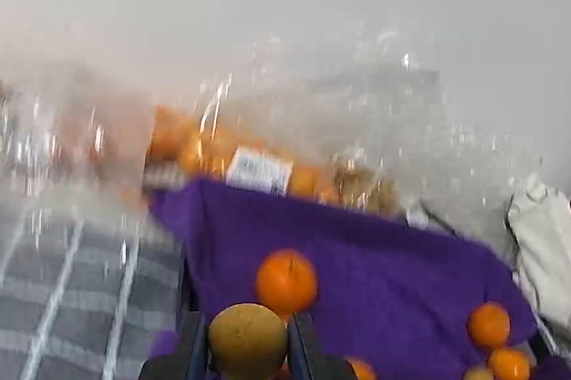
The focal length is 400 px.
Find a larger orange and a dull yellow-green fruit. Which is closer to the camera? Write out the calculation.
Larger orange: pixel (286, 277), depth ≈ 25.6 cm
Dull yellow-green fruit: pixel (246, 336), depth ≈ 10.8 cm
Depths: 10.8 < 25.6
Answer: dull yellow-green fruit
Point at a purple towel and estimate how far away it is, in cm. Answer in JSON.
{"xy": [398, 292], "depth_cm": 32.8}
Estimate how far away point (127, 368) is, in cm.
20.7
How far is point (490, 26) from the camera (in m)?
0.405
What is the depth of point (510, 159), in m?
0.428
